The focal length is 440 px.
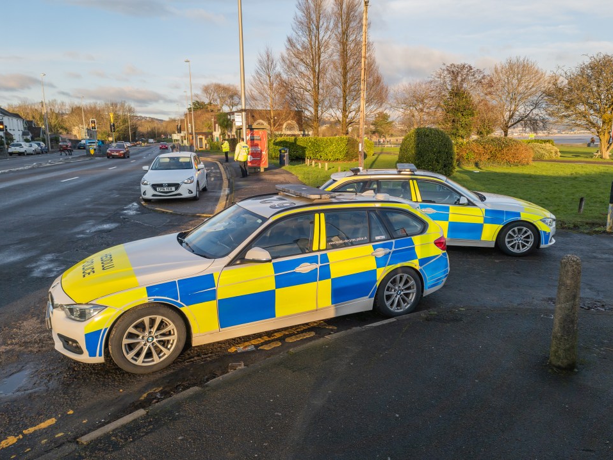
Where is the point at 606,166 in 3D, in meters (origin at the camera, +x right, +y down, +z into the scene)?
(19.03, -4.00, 28.00)

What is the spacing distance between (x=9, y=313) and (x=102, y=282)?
238 cm

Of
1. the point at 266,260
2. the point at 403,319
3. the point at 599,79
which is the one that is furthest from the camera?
the point at 599,79

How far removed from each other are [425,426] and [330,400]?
0.76m

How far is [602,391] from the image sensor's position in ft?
12.2

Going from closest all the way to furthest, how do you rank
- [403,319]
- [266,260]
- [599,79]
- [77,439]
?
[77,439] → [266,260] → [403,319] → [599,79]

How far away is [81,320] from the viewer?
384 centimetres

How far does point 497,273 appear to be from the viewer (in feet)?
23.7

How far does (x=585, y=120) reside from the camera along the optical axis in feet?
117

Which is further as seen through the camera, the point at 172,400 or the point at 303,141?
the point at 303,141

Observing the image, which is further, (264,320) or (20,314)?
(20,314)

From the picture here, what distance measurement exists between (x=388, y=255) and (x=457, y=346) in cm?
124

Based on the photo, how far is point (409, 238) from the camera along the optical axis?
17.7ft

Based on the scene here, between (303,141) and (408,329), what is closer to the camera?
(408,329)

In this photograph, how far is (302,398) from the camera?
3625 millimetres

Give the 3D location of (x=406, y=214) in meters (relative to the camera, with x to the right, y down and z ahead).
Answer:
(1.26, -0.19, 5.55)

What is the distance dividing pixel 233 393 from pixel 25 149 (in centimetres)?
6003

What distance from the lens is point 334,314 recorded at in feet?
16.1

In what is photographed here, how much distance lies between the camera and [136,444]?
3.04 m

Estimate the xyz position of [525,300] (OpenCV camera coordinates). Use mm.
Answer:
(2993, 958, 6026)

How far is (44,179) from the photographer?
72.4ft

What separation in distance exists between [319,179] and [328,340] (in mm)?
15354

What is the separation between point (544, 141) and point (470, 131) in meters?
14.6
